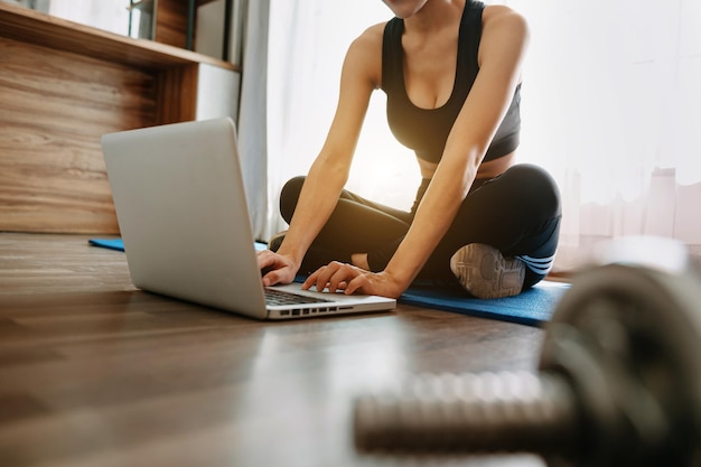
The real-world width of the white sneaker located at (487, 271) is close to 0.11m.
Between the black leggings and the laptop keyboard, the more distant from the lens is the black leggings.
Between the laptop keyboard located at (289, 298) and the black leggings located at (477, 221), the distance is 0.54m.
